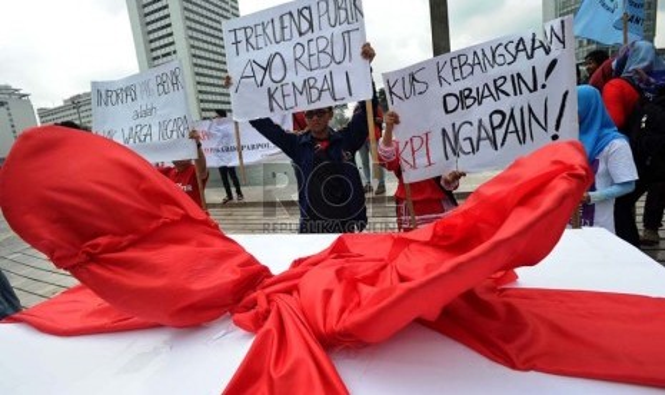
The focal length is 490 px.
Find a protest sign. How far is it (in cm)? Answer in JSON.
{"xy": [485, 103], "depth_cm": 257.6}
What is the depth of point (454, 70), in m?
2.630
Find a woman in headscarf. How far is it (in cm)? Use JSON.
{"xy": [602, 159], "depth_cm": 272.1}
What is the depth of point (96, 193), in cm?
158.5
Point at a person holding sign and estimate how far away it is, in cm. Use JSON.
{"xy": [325, 166], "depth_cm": 296.5}
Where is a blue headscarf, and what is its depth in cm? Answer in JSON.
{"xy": [594, 122], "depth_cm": 275.3}
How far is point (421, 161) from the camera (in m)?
2.689
